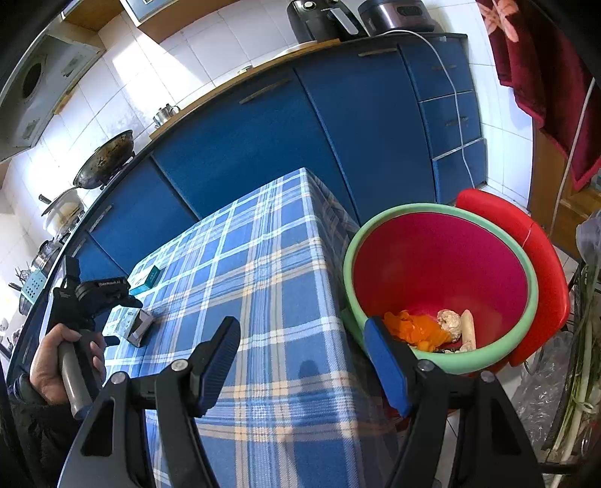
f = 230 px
Please identify which of the surface at (435,293) and the surface at (136,335) is nearest the camera. Answer in a sentence.

Out of the surface at (435,293) and the surface at (136,335), closest to the camera is the surface at (136,335).

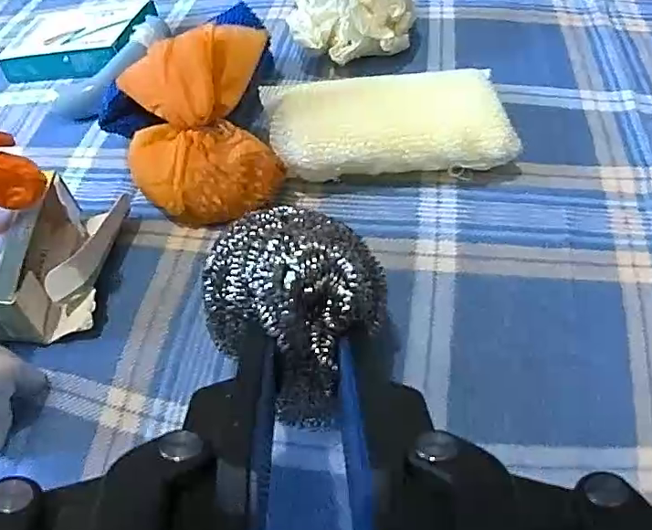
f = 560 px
Please identify which of the surface at (29,216) and the surface at (276,70) is nearest the camera. Answer in a sentence.

Out of the surface at (29,216) and the surface at (276,70), closest to the camera is the surface at (29,216).

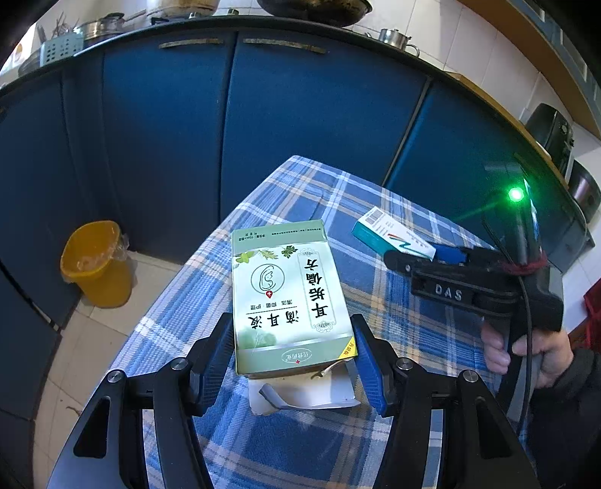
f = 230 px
Please identify which of the surface at (246,250) and the surface at (360,352) is nearest the camera. Answer in a sentence.

Out of the surface at (246,250) and the surface at (360,352), closest to the camera is the surface at (360,352).

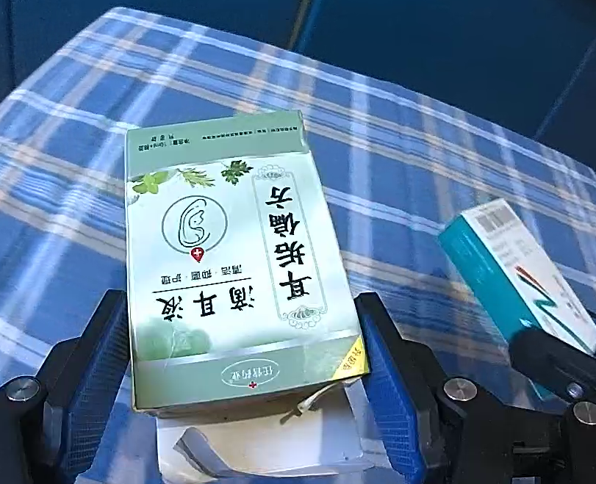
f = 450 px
Please identify which of the surface at (92,420) and the surface at (432,229) is nearest the camera. Answer in a sentence.

Out of the surface at (92,420) and the surface at (432,229), closest to the camera is the surface at (92,420).

